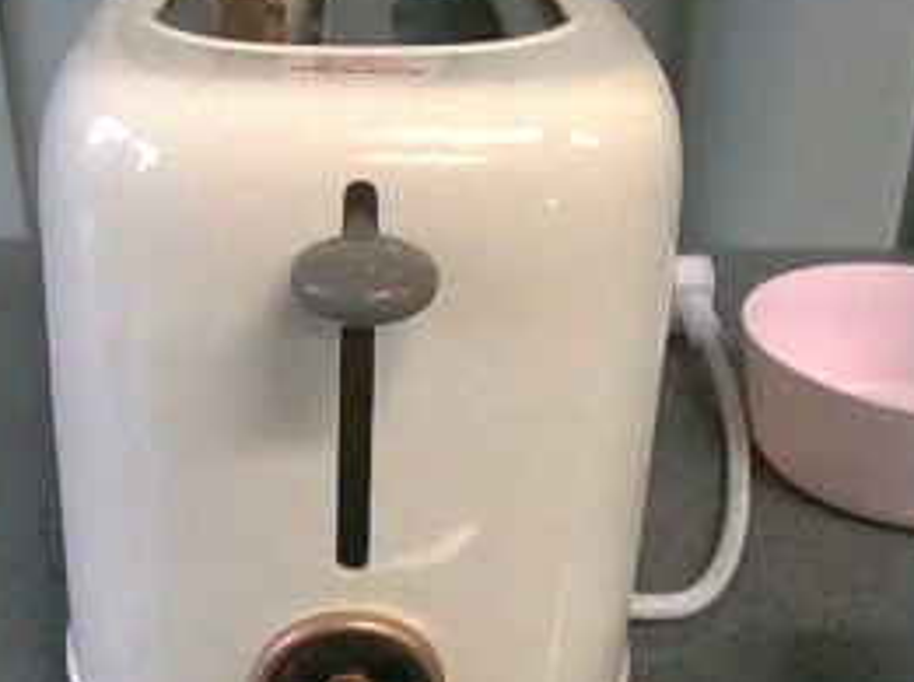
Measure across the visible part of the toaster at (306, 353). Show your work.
Actual size: about 12.1 cm
Edges: (50, 353), (663, 353)
Size in pixels = 663 - 50 = 613 px
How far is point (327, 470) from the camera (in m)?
0.267
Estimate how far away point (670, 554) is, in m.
0.408
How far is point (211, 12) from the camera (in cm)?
31.2
